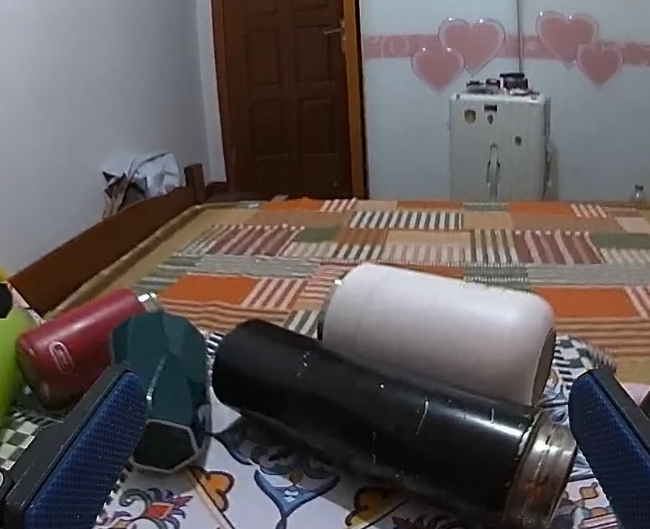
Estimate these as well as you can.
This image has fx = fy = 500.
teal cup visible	Yes
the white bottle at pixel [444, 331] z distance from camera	0.267 metres
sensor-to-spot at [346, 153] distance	2.806 metres
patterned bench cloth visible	Yes
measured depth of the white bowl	No white bowl in view
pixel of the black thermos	[387, 420]
